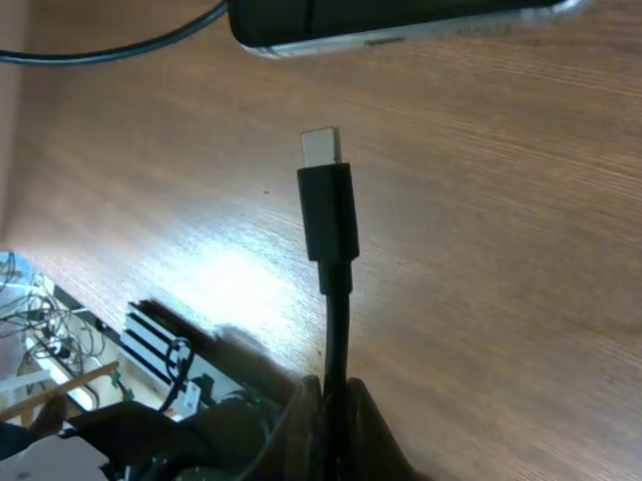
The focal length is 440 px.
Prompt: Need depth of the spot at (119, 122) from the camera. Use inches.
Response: Approximately 20.3 inches

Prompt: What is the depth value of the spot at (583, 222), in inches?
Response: Approximately 10.2 inches

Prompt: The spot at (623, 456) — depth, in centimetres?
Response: Approximately 25.2 centimetres

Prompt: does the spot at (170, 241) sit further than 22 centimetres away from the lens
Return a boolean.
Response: True

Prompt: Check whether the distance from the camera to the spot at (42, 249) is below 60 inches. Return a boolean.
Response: True

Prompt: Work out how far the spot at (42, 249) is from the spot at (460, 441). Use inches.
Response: Approximately 23.6 inches

